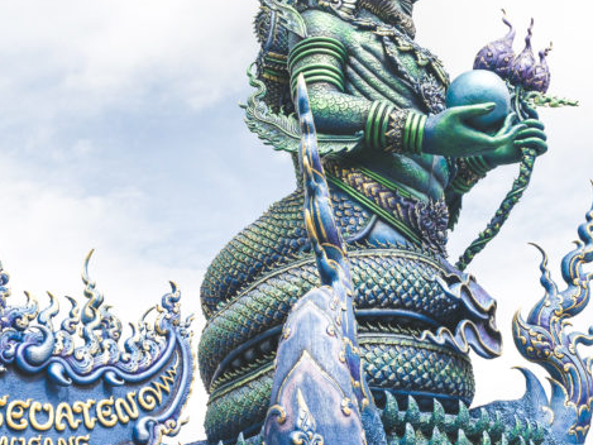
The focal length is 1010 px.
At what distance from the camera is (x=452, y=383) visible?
5426 mm

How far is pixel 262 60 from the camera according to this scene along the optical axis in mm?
6396

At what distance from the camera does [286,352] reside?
4288 mm

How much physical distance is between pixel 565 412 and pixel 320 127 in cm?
209

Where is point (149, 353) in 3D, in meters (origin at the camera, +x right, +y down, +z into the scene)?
(-0.78, 0.69, 5.46)

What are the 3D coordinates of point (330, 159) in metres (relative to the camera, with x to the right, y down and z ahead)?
(0.20, -0.36, 5.71)

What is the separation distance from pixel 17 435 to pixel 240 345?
4.01 feet

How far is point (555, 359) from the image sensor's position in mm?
5697

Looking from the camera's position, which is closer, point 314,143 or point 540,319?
point 314,143

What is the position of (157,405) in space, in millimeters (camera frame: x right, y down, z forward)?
(-728, 956, 5388)

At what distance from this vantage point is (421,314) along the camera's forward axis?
5493mm

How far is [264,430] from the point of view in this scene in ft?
13.6

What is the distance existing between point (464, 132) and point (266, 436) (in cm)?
202

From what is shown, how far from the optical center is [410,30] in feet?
22.1

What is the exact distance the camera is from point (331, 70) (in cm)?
588

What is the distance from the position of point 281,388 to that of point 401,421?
100 cm

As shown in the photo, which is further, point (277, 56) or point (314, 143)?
point (277, 56)

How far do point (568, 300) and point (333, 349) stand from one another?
217 centimetres

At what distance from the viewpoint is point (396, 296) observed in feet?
17.6

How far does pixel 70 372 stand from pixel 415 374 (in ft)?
5.81

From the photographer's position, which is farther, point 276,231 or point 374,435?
point 276,231
